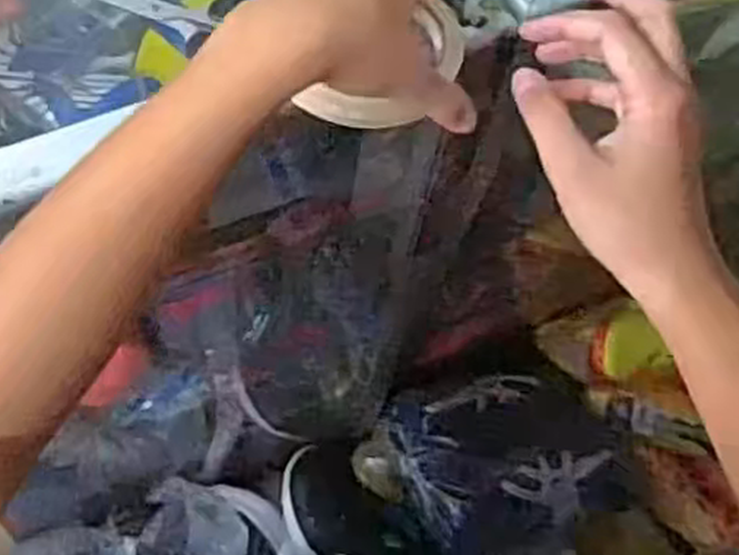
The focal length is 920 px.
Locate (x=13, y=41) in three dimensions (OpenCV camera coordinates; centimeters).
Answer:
(-22.0, -14.5, 53.1)

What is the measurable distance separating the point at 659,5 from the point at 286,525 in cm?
80.0

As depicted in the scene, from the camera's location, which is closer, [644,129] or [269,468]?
[644,129]

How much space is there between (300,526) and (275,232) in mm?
331

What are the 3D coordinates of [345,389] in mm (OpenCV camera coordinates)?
(-35, 127, 1125)

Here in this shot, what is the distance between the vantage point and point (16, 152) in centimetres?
42.0

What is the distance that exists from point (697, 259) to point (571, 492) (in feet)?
2.545

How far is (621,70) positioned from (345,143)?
74.6 centimetres

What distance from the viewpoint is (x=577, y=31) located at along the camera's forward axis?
1.363 ft

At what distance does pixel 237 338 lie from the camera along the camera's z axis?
1092 millimetres

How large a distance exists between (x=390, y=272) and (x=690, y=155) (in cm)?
73.8

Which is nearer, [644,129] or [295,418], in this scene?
[644,129]

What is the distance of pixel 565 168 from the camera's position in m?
0.408

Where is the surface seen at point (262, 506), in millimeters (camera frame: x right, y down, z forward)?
(-127, 252, 1074)

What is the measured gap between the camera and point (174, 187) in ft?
1.096

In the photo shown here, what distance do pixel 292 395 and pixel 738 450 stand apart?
0.734 meters

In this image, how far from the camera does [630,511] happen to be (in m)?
1.189

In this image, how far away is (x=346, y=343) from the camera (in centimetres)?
112.4

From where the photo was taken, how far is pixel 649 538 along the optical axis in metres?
1.178

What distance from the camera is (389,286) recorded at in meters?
1.135
